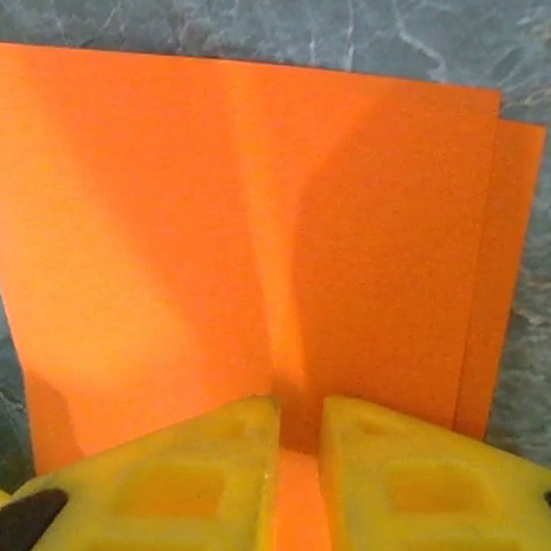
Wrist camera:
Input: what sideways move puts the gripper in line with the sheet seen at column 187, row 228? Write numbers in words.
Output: Left: two centimetres.
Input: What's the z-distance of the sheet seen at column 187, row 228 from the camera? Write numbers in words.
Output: Ten centimetres.
